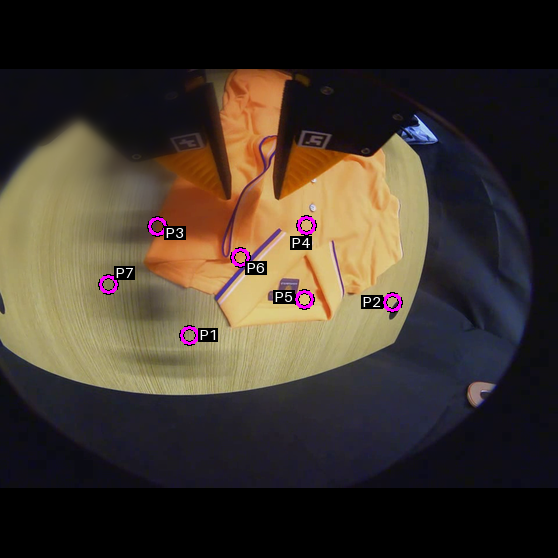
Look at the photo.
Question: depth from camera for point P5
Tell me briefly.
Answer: 24.7 cm.

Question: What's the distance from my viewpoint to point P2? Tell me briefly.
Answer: About 40.2 cm.

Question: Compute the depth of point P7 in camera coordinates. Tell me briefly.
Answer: Its depth is about 12.7 cm.

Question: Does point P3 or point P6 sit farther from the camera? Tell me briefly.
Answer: Looks like point P6.

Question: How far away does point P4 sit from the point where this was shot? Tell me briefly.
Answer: Its depth is about 20.5 cm.

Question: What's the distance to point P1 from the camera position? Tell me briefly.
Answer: Estimated at 18.9 cm.

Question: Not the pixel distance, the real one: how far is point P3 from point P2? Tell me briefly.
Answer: Estimated: 49.0 cm.

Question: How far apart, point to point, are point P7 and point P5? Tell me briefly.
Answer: Somewhere around 23.4 cm.

